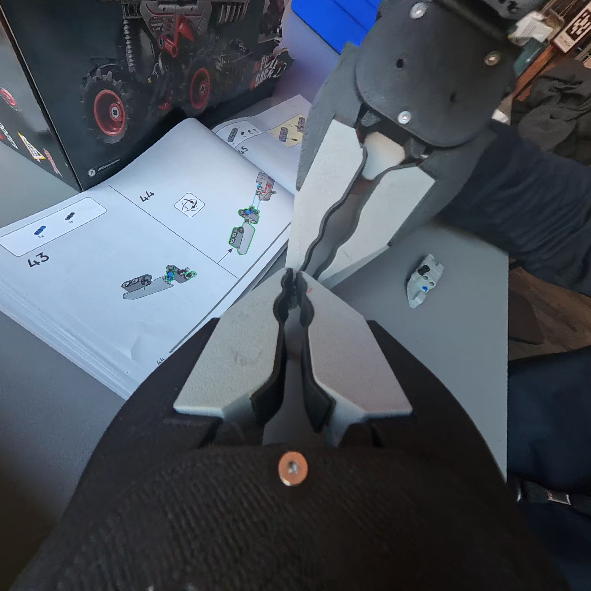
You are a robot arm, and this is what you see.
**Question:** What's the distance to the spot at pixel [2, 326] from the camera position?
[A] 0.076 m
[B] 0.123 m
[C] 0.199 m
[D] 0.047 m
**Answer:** [B] 0.123 m

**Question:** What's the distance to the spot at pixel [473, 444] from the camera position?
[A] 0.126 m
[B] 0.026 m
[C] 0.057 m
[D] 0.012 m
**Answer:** [C] 0.057 m

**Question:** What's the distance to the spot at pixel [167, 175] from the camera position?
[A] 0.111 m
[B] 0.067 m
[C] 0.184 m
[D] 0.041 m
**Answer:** [C] 0.184 m

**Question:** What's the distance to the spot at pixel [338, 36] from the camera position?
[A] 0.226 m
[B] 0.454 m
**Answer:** [B] 0.454 m

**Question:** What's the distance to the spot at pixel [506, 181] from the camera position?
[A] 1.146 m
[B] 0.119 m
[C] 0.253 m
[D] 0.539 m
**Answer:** [C] 0.253 m

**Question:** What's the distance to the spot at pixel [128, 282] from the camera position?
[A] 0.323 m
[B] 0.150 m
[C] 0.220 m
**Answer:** [B] 0.150 m

